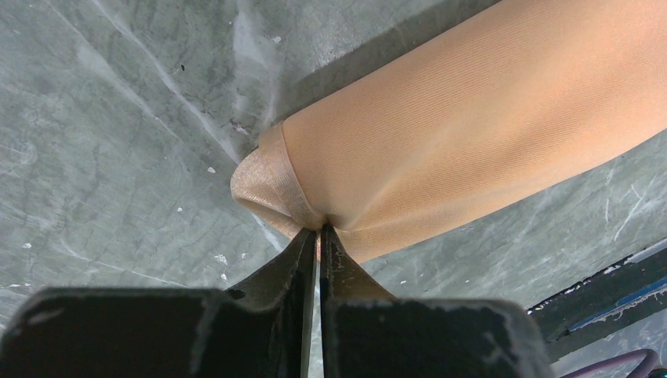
the cloth at x=515, y=102 distance along gripper axis: 0.009m
the cloth at x=515, y=102 offset from gripper (L/R): right by 0.064m
